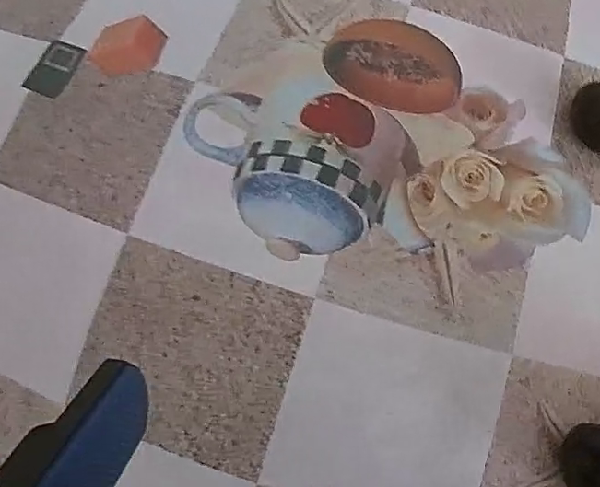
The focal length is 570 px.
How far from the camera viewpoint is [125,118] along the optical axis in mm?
197

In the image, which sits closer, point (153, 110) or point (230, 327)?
point (230, 327)

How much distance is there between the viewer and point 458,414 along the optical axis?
0.546 feet

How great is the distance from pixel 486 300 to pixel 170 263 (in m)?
0.103

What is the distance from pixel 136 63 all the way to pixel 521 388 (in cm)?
18.0

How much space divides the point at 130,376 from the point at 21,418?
93 millimetres

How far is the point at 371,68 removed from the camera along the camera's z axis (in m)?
0.202

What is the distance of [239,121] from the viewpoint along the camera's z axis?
0.642ft

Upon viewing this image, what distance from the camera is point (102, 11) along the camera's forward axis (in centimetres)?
21.1

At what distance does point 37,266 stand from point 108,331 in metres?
0.036

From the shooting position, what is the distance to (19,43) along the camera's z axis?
0.208 m

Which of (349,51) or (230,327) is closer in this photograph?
(230,327)

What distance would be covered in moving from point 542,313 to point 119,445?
5.43 inches

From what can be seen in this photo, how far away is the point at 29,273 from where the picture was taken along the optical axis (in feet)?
0.594

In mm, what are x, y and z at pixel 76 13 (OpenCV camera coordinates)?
(-97, -94, 212)

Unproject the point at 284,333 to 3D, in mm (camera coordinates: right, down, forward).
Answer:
(-5, 28, 175)

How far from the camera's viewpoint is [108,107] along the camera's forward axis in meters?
0.199

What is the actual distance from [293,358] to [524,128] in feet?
0.385

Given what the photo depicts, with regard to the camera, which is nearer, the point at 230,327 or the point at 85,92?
the point at 230,327

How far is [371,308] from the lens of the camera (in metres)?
0.177

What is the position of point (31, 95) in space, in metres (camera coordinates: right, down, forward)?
(-0.108, -0.056, 0.201)
